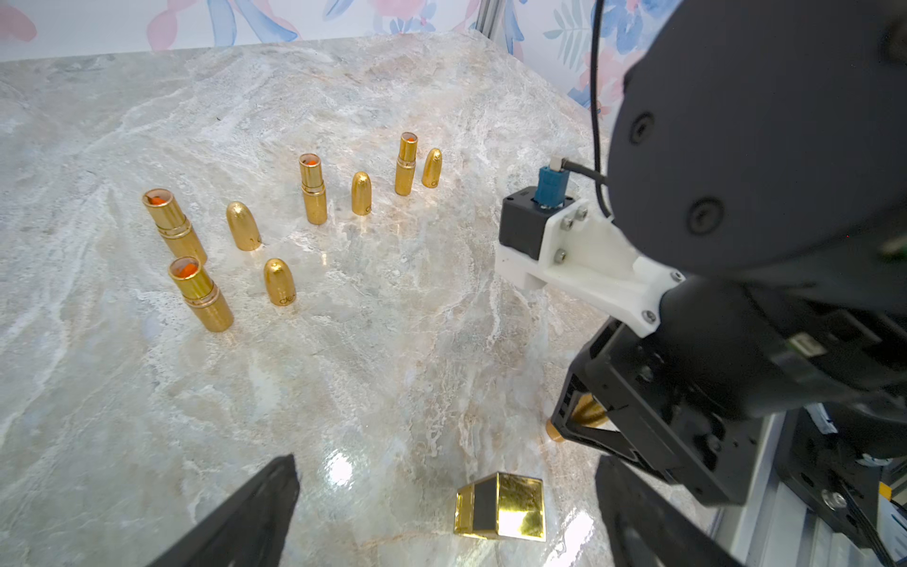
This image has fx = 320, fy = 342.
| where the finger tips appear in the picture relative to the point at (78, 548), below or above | Above. |
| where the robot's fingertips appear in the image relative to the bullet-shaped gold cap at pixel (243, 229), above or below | Below. |
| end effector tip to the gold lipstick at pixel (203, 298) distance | 7.4in. |
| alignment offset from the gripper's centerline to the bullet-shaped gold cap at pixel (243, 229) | 6.4in to the left / 0.5in up. |
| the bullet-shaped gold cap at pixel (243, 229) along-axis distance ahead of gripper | 7.2in. |
